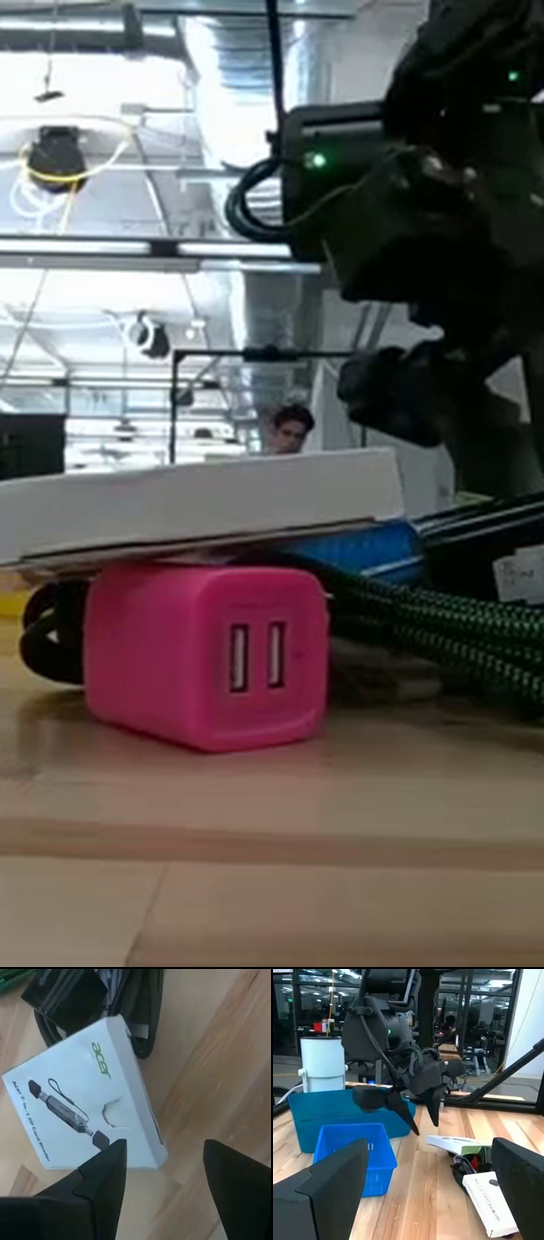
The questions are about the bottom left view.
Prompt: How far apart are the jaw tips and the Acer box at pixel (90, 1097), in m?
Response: 0.058 m

